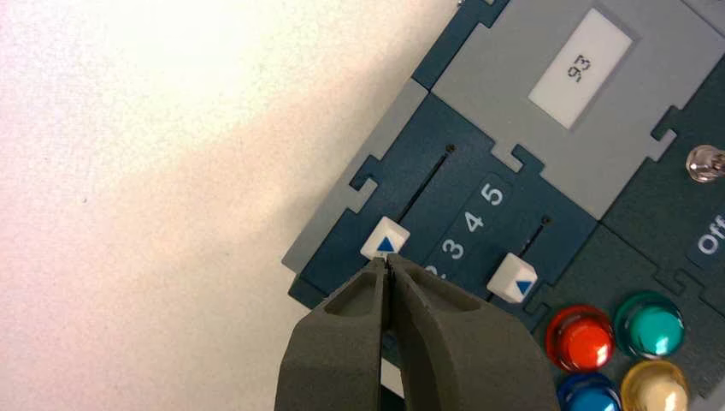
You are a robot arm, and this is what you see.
Operator: what is distance of the small display located at column 580, row 68 to the camera
A: 0.167 metres
B: 0.241 metres
C: 0.349 metres
D: 0.506 metres
Robot: A
Operator: Tell me if pixel column 536, row 301 is nearer to the camera than 0.08 metres.
A: Yes
B: No
Robot: B
Operator: Report the depth value at pixel column 611, row 245.
A: 0.039 metres
B: 0.173 metres
C: 0.018 metres
D: 0.082 metres
Robot: B
Operator: The top slider located at column 385, row 239 and pixel column 130, row 87: how much farther off is the second one?
A: 0.084 metres
B: 0.058 metres
Robot: A
